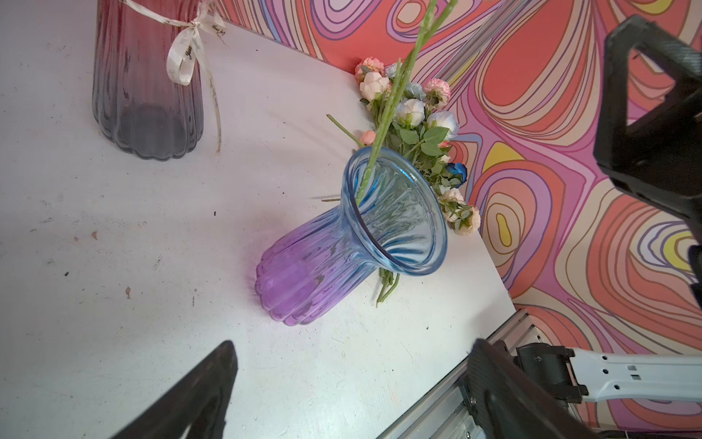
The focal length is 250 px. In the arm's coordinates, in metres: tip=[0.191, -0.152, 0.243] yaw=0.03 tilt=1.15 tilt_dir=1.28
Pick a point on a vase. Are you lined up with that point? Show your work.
Vase: pixel (353, 243)
Going straight down, the gripper lands at: (219, 377)
Error right in the picture ≈ 0.027 m
Error up in the picture ≈ 0.068 m
Picture right, in the arm's axes = (cos(yaw), sin(yaw)) = (cos(0.03), sin(0.03)) = (1.000, 0.030)
Picture up, in the arm's axes = (-sin(yaw), cos(yaw)) = (-0.030, 1.000)
Move = error right * picture right + error up * picture up = 0.027 * (1.000, 0.030) + 0.068 * (-0.030, 1.000) = (0.025, 0.069) m
Goal = tip + move = (0.191, -0.152) + (0.025, 0.069) = (0.216, -0.083) m
Distance to move = sqrt(0.025^2 + 0.069^2) = 0.073 m
Lined up (within 0.02 m)? 0.073 >= 0.02, so no
